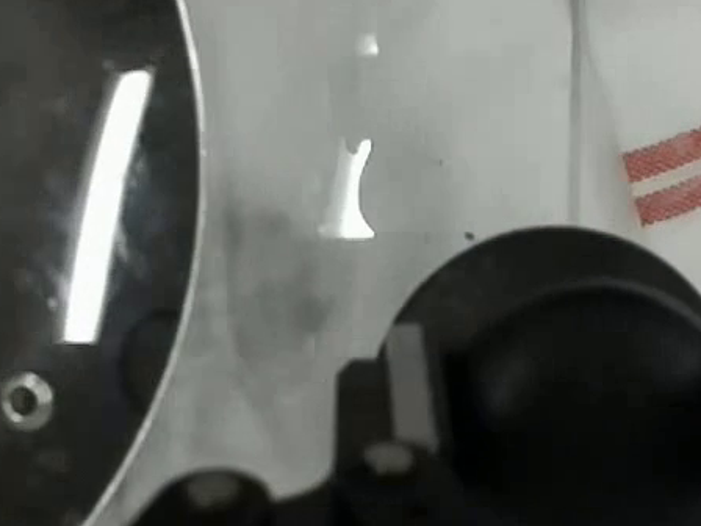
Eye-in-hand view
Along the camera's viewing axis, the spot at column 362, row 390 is 14.9 cm out.
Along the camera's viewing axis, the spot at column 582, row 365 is 15.4 cm out.
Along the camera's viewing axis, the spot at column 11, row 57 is 21.0 cm out.
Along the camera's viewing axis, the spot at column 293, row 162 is 34.4 cm out.
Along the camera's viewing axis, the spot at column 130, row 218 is 21.6 cm out.
